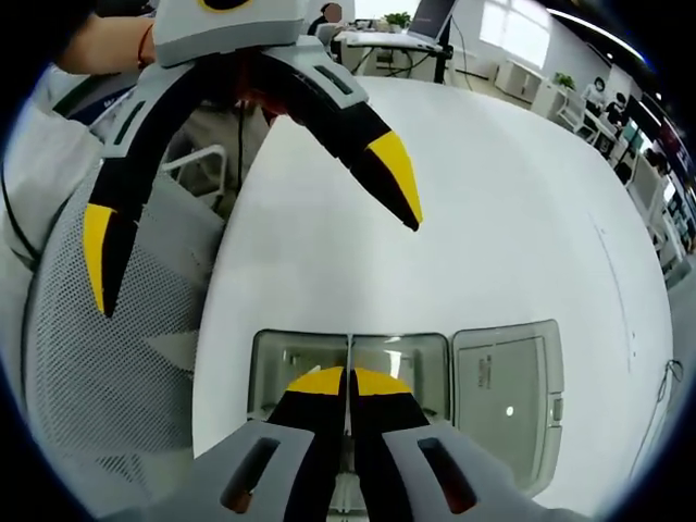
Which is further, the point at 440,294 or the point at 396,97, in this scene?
the point at 396,97

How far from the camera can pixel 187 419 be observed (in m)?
0.145

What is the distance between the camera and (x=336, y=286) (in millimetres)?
190

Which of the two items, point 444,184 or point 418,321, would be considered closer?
point 418,321

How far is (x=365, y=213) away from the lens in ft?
0.741

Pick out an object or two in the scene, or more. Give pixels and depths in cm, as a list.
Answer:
- box [293, 369]: 15.3 cm

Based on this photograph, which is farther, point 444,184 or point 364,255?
point 444,184

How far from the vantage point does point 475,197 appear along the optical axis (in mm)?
237

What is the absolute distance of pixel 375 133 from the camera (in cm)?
9.6

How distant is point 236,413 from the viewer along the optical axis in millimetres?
140

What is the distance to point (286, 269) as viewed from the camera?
0.654ft

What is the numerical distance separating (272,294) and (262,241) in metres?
0.057

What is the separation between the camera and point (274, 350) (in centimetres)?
13.8

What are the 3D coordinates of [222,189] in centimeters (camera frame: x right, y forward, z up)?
(-53.3, 82.7, 32.0)

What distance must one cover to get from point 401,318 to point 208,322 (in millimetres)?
170

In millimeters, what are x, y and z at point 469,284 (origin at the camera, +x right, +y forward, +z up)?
(108, 186, -17)

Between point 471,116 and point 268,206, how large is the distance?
43.0 centimetres
